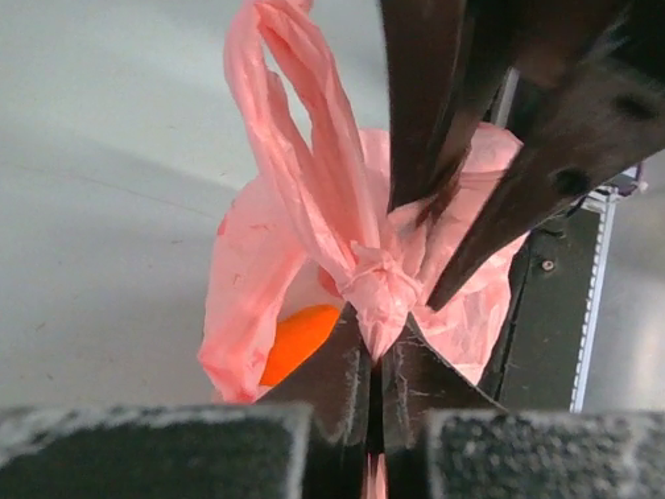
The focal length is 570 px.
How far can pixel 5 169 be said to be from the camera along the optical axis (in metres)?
0.469

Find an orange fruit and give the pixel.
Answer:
[296, 335]

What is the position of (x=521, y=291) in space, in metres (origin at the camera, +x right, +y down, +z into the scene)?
(0.160, 0.035, 0.466)

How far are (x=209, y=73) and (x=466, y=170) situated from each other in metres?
0.403

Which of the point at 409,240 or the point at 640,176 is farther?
the point at 640,176

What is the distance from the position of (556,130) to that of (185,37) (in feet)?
1.598

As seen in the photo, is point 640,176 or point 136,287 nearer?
point 136,287

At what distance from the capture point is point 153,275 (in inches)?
17.69

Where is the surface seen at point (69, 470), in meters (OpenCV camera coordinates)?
(-0.015, 0.013, 0.034)

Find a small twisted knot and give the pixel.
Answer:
(384, 276)

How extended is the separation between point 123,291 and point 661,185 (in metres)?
0.491

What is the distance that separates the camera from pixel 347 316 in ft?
0.421

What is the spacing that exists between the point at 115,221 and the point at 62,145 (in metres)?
0.082

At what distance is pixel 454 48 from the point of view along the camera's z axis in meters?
0.108

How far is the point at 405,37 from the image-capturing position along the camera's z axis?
11.5 cm

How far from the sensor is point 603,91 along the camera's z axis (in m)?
0.094

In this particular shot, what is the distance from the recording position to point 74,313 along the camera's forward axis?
434mm

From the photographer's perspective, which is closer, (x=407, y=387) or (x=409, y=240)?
(x=407, y=387)

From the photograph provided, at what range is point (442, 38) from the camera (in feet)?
0.356
